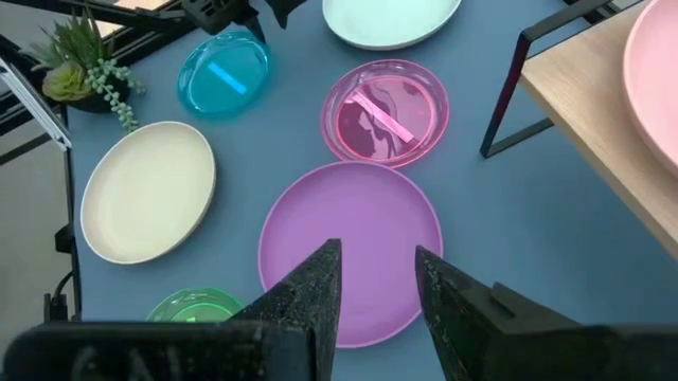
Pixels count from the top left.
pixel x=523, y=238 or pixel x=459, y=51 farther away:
Pixel x=459, y=51.
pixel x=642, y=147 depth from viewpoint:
21.0cm.
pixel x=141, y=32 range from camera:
57.7cm.
